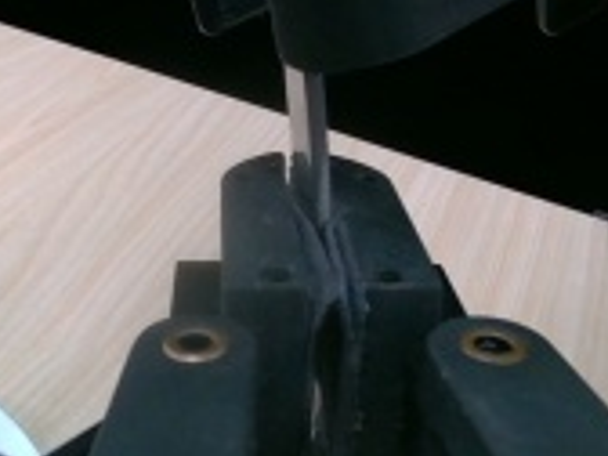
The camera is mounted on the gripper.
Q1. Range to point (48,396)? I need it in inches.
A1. 12.1 in.

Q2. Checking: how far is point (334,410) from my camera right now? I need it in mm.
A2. 86 mm from the camera.

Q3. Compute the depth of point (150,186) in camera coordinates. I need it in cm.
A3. Looks like 43.4 cm.

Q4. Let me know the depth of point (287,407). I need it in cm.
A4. Estimated at 8.2 cm.

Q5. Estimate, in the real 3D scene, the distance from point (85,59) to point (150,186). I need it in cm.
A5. I get 16.4 cm.

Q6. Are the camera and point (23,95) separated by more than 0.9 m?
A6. nope

